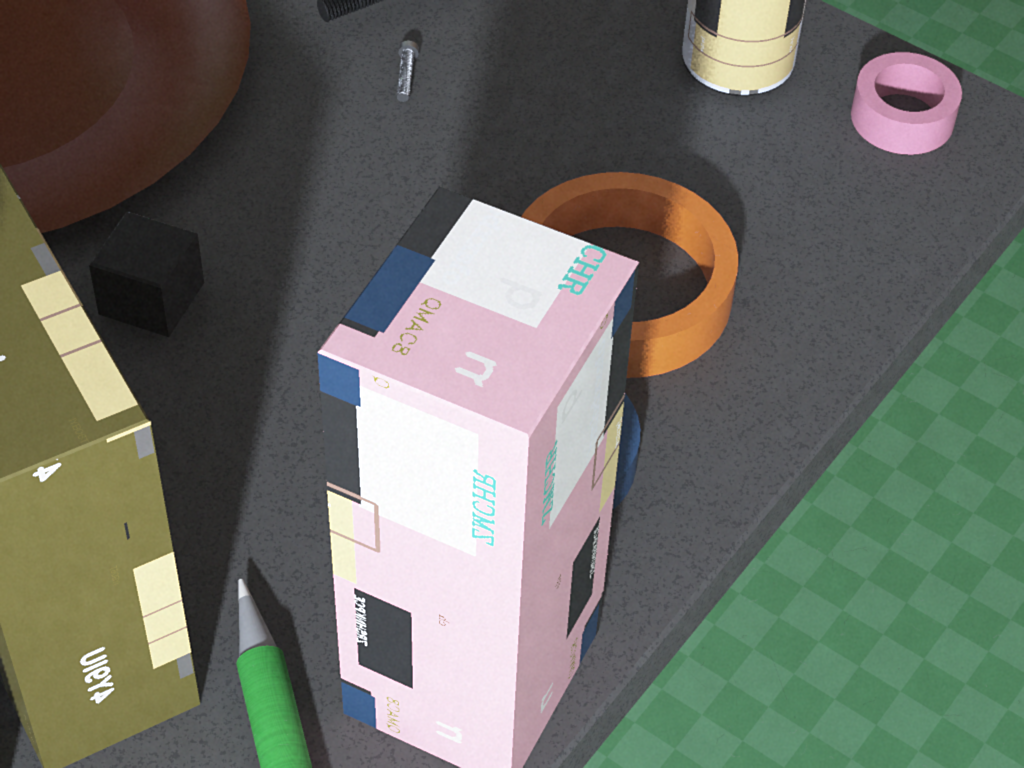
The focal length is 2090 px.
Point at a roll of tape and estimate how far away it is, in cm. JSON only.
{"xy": [900, 123], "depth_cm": 93.5}
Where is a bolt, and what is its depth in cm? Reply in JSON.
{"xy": [406, 68], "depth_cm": 96.6}
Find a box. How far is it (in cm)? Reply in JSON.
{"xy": [473, 476], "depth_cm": 60.8}
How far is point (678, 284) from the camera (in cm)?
89.6
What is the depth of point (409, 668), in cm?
71.1
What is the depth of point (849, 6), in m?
2.419
